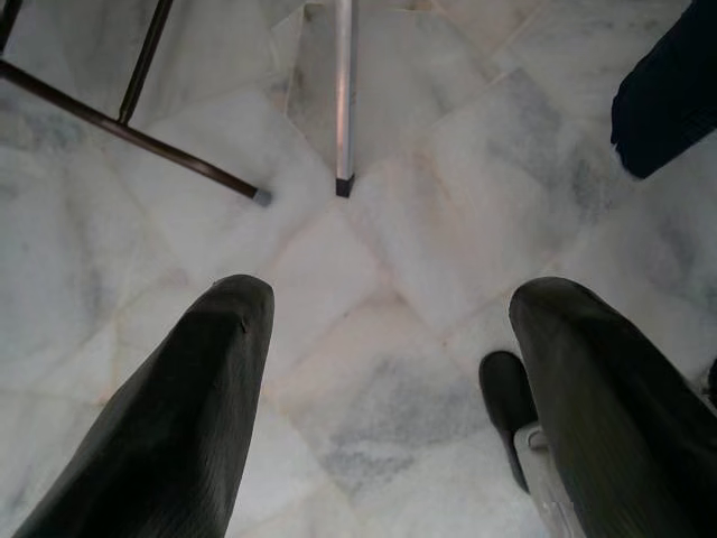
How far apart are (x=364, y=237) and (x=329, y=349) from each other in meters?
0.176

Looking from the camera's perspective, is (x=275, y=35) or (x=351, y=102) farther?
(x=275, y=35)

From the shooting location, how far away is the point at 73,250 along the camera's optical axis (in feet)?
2.542

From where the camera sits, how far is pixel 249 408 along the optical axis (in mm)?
82

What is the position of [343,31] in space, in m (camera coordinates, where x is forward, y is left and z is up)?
(0.522, 0.023, 0.276)

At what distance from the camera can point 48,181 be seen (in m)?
0.809

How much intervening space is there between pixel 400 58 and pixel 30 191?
69.4 cm

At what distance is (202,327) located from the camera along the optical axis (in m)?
0.072

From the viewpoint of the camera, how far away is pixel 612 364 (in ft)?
0.219

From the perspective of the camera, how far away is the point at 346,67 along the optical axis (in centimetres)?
55.3

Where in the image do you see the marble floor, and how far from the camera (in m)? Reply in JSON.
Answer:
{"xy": [393, 224], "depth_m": 0.691}

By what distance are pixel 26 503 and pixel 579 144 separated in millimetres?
1029

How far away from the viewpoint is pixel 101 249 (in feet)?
2.509

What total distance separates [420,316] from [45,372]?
24.73 inches

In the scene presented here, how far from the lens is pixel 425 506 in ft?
2.073

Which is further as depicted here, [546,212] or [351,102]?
[546,212]

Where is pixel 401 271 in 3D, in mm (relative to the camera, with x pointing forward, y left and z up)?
(679, -57, -2)

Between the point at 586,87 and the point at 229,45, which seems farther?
the point at 229,45
